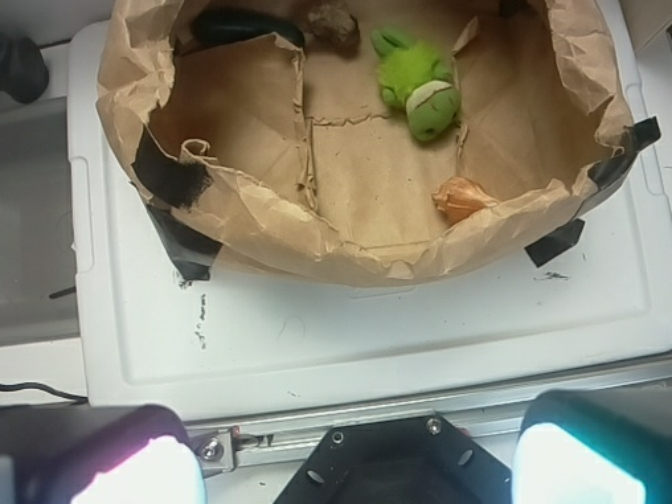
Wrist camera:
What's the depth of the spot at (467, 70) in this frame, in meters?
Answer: That's 0.303 meters.
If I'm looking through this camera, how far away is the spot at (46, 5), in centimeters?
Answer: The depth is 31.0 centimeters.
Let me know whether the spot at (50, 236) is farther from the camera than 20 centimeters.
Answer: Yes
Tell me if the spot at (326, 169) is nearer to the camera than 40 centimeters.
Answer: Yes
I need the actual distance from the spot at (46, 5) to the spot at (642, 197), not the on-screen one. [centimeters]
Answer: My estimate is 45.3 centimeters.
